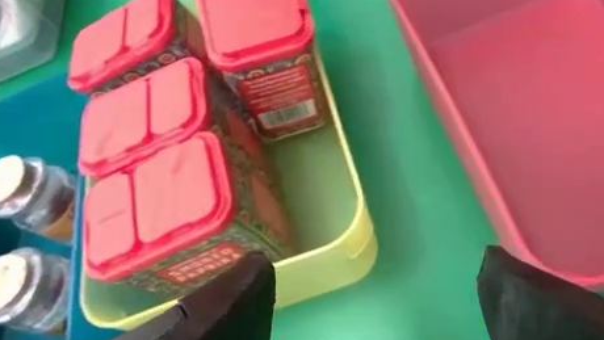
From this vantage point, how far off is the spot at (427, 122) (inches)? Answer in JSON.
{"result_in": 9.7}
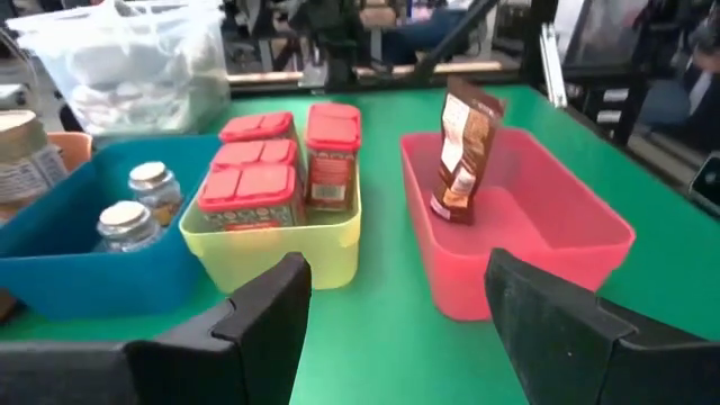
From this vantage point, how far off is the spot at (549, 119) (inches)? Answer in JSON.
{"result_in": 21.8}
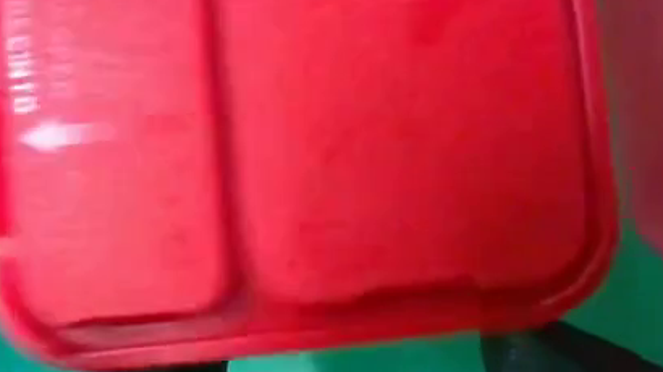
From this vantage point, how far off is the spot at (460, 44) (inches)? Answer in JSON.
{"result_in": 2.6}
